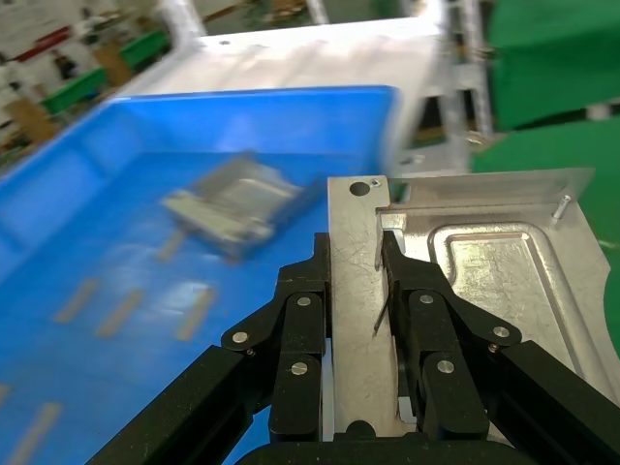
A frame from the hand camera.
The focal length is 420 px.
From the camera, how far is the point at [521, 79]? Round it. Approximately 119 centimetres.
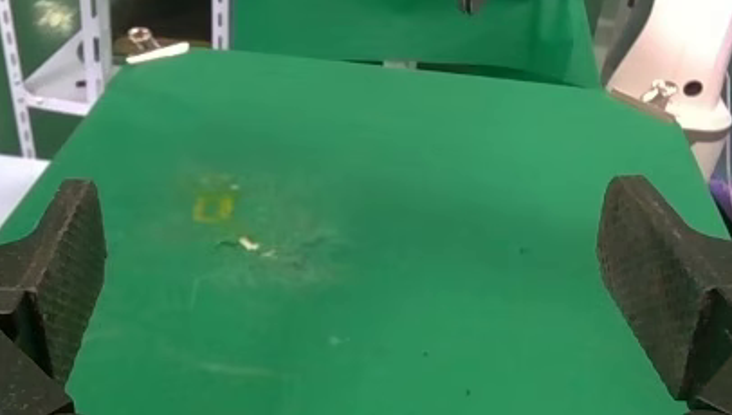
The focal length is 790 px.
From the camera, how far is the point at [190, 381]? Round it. Approximately 51 centimetres.
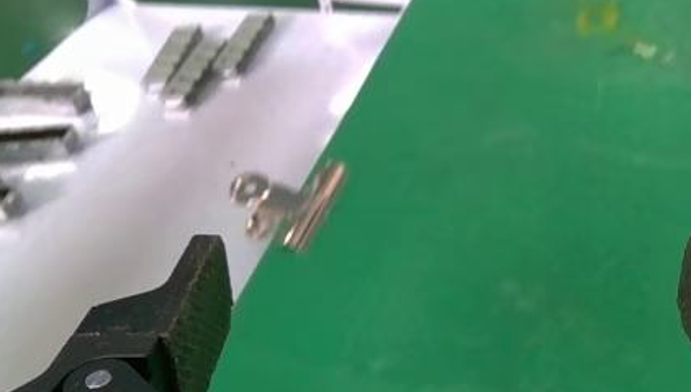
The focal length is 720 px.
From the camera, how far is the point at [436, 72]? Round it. Approximately 54 centimetres.
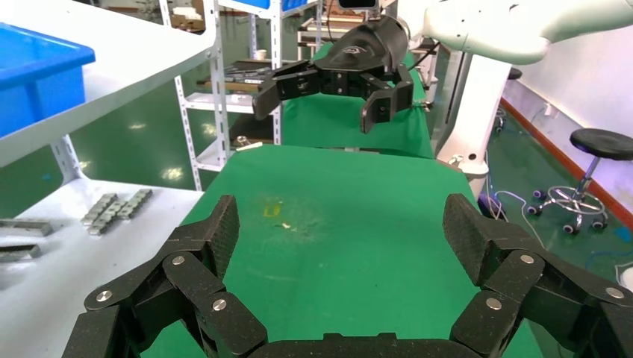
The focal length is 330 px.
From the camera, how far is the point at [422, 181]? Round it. Approximately 77 centimetres.
